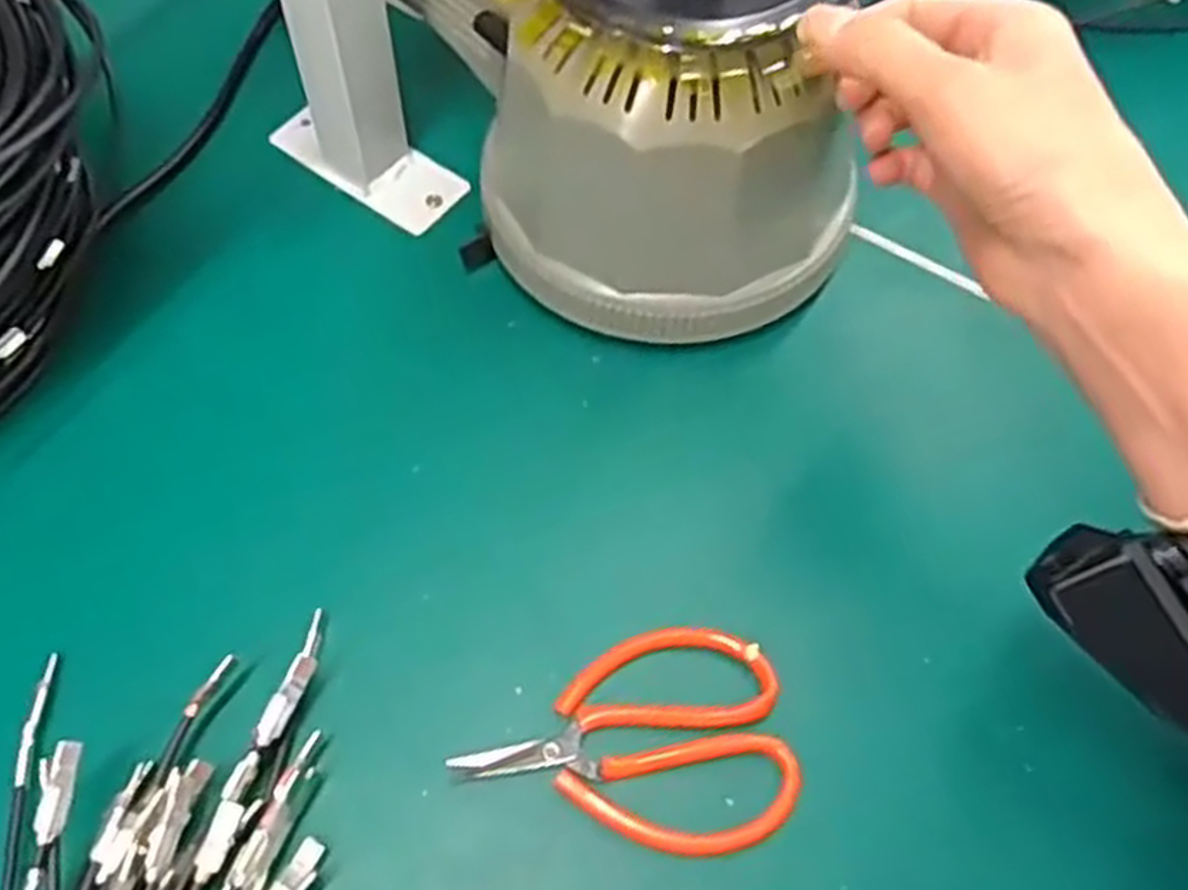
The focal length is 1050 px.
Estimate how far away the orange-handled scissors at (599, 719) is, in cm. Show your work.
Opposite edges: (448, 764), (800, 764)
Physical span parallel to the image plane ≈ 12.2 cm
Span in pixels = 800 − 448 = 352 px
Distance from the camera = focal length × physical span ÷ span in pixels = 1050 × 12.2 ÷ 352 = 36.4 cm
